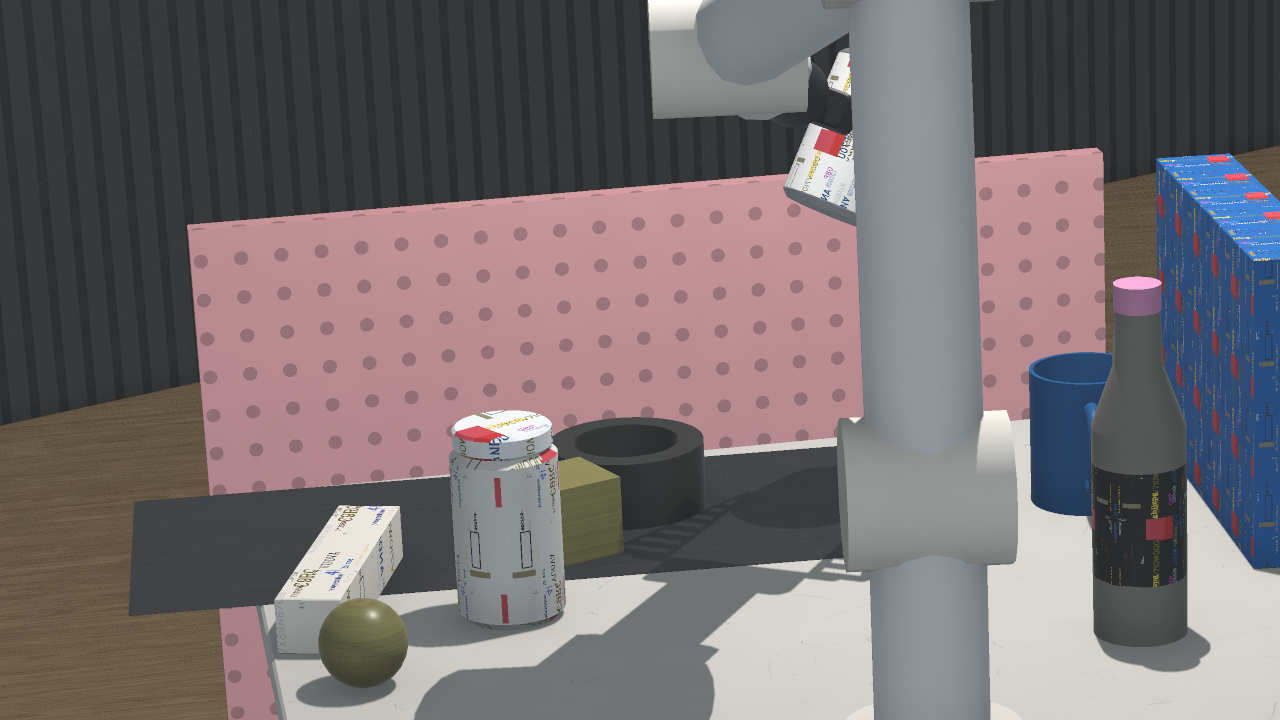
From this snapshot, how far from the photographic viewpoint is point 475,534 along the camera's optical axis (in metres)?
2.491

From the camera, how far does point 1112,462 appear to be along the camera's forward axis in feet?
7.876

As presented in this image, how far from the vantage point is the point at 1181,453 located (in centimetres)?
240.5

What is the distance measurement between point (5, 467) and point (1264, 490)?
3.453m

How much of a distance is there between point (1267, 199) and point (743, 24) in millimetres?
536

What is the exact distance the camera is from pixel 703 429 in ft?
10.549

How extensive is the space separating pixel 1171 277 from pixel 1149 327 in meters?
0.369

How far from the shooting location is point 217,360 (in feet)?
10.270

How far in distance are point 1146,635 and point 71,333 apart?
373.1 centimetres

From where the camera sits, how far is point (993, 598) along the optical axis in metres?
2.526

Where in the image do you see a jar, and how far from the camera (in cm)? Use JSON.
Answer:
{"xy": [507, 520], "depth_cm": 248.3}

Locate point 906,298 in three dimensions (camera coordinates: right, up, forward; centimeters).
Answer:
(14.8, 3.4, 212.9)

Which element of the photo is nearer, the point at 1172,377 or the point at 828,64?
the point at 1172,377

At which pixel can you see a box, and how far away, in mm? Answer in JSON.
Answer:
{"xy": [338, 572], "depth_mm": 2520}

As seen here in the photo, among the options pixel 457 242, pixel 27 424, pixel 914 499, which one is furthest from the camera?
pixel 27 424

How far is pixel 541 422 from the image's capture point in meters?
2.501

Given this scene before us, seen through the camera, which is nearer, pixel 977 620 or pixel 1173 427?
pixel 977 620

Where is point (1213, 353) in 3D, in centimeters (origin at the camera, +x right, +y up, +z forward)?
(39.3, 0.4, 262.9)

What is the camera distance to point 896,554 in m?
2.153
